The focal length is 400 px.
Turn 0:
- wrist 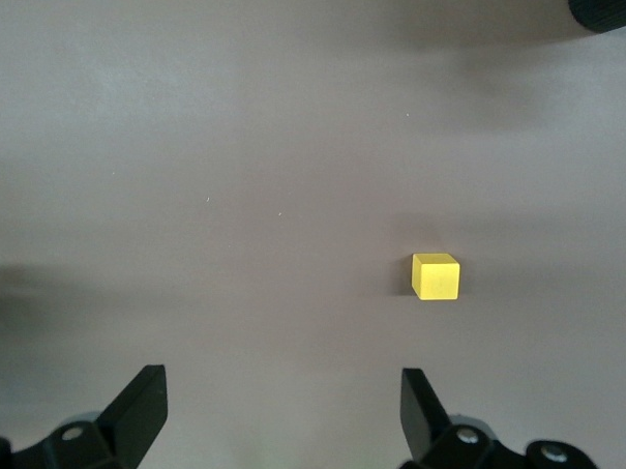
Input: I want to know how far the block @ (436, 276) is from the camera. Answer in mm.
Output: ~514 millimetres
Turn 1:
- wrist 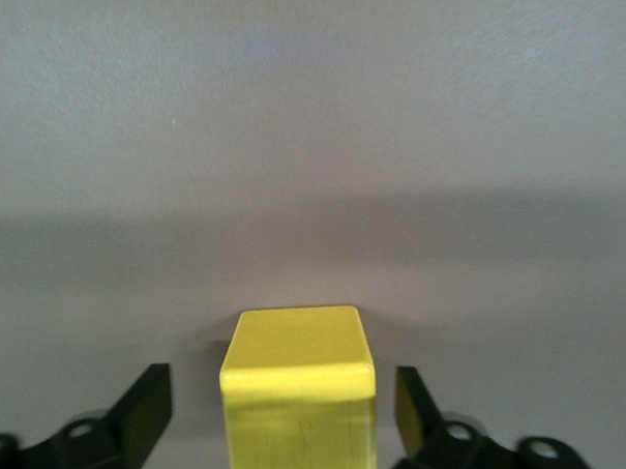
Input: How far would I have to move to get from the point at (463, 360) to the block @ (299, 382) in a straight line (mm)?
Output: ~90 millimetres
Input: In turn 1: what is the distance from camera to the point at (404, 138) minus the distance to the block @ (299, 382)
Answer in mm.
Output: ~29 millimetres
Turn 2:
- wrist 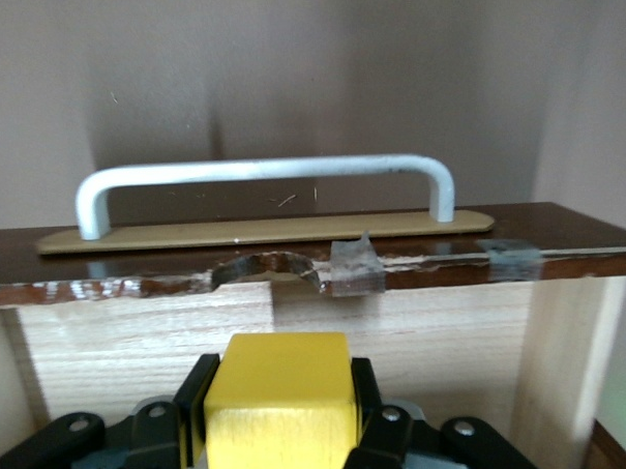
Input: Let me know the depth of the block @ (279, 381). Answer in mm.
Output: ~131 millimetres
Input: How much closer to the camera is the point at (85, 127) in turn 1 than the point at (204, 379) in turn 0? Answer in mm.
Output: 456 millimetres
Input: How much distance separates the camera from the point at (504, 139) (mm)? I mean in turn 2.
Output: ~331 millimetres
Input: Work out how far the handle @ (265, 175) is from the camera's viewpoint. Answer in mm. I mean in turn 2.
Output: ~159 millimetres
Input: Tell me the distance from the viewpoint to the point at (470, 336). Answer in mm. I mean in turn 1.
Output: ~180 millimetres
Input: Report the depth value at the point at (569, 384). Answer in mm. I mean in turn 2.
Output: ~178 millimetres
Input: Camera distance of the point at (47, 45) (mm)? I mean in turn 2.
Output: ~286 millimetres
